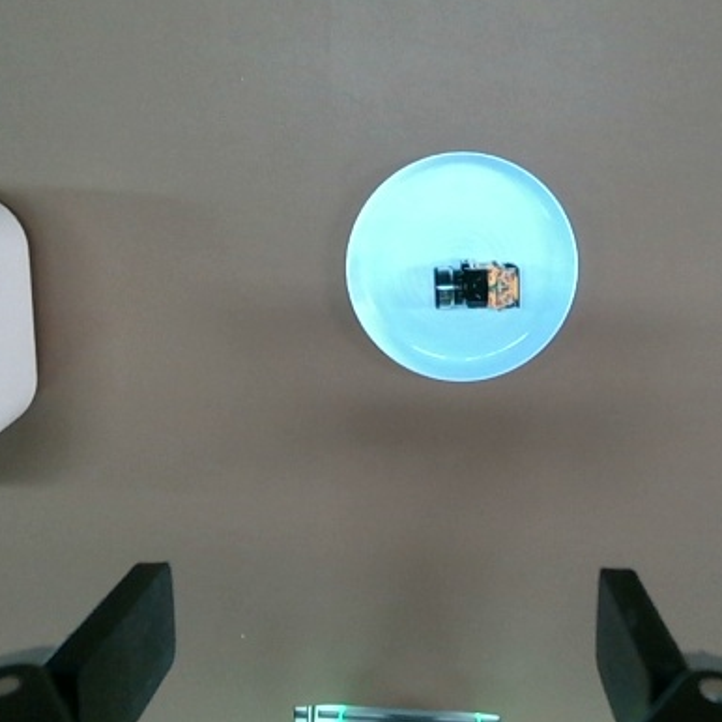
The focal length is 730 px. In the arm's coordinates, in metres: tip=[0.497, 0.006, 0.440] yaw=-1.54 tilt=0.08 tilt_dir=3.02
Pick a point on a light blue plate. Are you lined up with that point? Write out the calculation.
Light blue plate: pixel (449, 208)
Going straight down, the gripper lands at: (428, 290)
Error right in the picture: about 0.018 m
Error up in the picture: about 0.066 m
Picture right, in the arm's axes = (cos(yaw), sin(yaw)) = (cos(-1.54), sin(-1.54)) = (0.031, -1.000)
Picture up, in the arm's axes = (-sin(yaw), cos(yaw)) = (1.000, 0.031)
Move = error right * picture right + error up * picture up = 0.018 * (0.031, -1.000) + 0.066 * (1.000, 0.031) = (0.067, -0.016) m
Goal = tip + move = (0.497, 0.006) + (0.067, -0.016) = (0.564, -0.010) m
Length of the move = sqrt(0.067^2 + (-0.016)^2) = 0.069 m
Lined up (within 0.02 m)? 0.069 >= 0.02, so no
